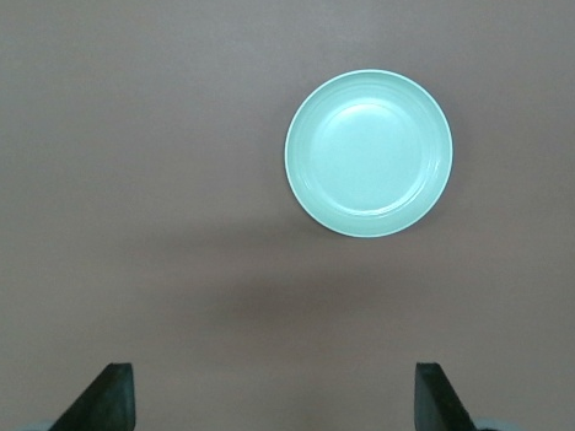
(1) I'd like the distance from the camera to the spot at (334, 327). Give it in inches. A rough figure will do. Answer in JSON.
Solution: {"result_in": 25}
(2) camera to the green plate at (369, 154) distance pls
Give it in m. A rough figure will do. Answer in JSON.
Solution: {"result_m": 0.57}
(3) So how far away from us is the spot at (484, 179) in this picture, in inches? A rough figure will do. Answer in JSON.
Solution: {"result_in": 23}
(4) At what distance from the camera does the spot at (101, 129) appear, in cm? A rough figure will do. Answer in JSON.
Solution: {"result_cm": 58}
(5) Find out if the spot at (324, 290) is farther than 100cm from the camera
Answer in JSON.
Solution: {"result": false}
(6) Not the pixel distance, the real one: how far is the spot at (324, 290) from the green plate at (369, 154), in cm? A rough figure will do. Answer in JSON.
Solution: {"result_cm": 18}
